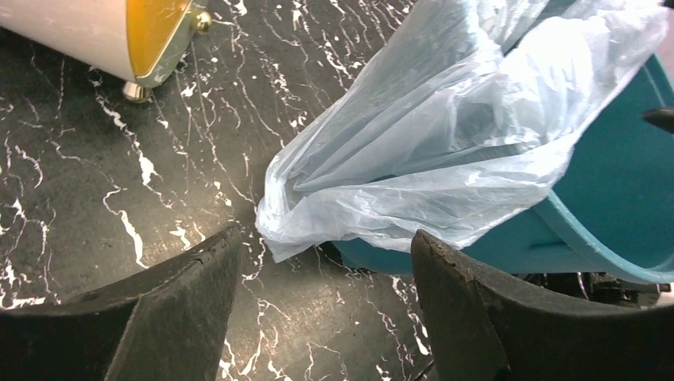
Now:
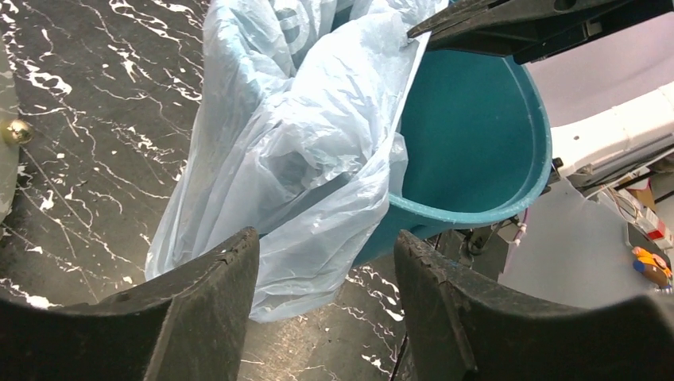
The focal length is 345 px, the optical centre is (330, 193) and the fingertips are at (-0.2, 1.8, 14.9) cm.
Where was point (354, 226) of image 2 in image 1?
[511, 194]
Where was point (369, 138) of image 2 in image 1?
[561, 122]
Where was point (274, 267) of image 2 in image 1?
[409, 204]
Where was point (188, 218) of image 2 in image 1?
[325, 142]
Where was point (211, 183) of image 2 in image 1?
[372, 114]
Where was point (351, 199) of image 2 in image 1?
[519, 169]
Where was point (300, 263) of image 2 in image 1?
[436, 210]
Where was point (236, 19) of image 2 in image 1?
out of view
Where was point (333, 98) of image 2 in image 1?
[552, 69]
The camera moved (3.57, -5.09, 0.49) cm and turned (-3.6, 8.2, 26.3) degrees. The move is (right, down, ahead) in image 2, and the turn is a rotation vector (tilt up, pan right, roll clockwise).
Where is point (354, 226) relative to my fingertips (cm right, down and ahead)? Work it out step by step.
Same point in image 1: (511, 194)
Lens distortion: small
Corrected for the turn = (511, 194) rotated by (3.6, -8.2, -26.3) degrees = (433, 108)
Shift in y = 108 - 226 = -118 px
Pixels from centre = 108 - 193 = -85 px
Depth = (focal length * move down - pixels from centre * move ahead) / shift = (345 * (-5.09) - (-85) * 0.49) / (-118) = (-1756.05 - (-41.65)) / (-118) = -1714.4 / (-118) = 14.5 cm
Right of the camera = (x - centre x) * depth / focal length = (354 - 330) * 14.5 / 345 = 1.0 cm
Down from the camera = (y - centre y) * depth / focal length = (226 - 193) * 14.5 / 345 = 1.4 cm
From the fingertips = (right, down, depth) - fingertips = (1.0, 1.4, 14.5) - (-0.2, 1.8, 14.9) = (1.2, -0.4, -0.4) cm
Between the fingers? yes
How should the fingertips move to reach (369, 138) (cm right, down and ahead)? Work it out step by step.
Same point in image 1: (561, 122)
Lens distortion: small
Corrected for the turn = (561, 122) rotated by (3.6, -8.2, -26.3) degrees = (445, 25)
Shift in y = 25 - 138 = -113 px
Pixels from centre = 25 - 193 = -168 px
Depth = (focal length * move down - pixels from centre * move ahead) / shift = (345 * (-5.09) - (-168) * 0.49) / (-113) = (-1756.05 - (-82.32)) / (-113) = -1673.73 / (-113) = 14.8 cm
Right of the camera = (x - centre x) * depth / focal length = (369 - 330) * 14.8 / 345 = 1.7 cm
Down from the camera = (y - centre y) * depth / focal length = (138 - 193) * 14.8 / 345 = -2.4 cm
From the fingertips = (right, down, depth) - fingertips = (1.7, -2.4, 14.8) - (-0.2, 1.8, 14.9) = (1.9, -4.2, -0.1) cm
Between the fingers? no
